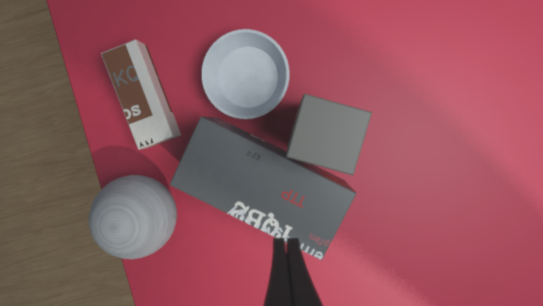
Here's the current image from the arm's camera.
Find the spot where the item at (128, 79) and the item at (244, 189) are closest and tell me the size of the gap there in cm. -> About 2.2 cm.
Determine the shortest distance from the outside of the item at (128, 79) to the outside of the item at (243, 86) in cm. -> About 3.8 cm.
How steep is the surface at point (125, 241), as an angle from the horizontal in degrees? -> About 22°.
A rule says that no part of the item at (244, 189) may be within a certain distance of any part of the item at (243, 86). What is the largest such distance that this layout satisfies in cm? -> About 0.7 cm.
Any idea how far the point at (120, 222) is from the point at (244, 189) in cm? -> About 9.3 cm.
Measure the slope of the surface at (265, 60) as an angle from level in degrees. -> About 1°.
